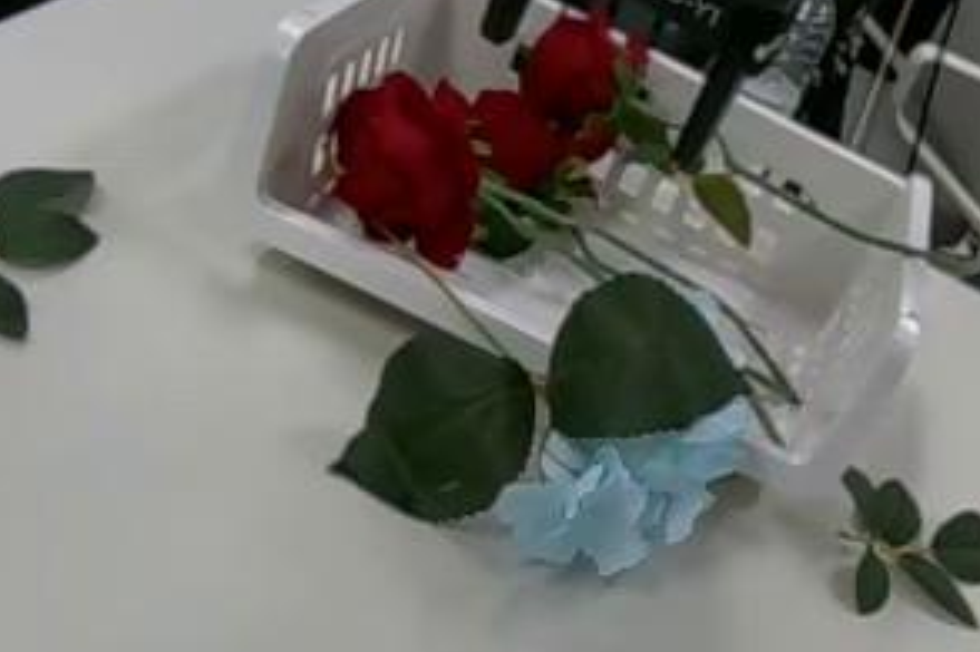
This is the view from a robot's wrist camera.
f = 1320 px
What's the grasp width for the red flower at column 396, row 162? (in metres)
0.075 metres

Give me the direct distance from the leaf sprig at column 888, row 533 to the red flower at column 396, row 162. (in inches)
13.3 inches

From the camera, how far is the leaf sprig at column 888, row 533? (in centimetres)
75.1 centimetres

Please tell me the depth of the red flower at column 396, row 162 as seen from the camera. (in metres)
0.691 metres

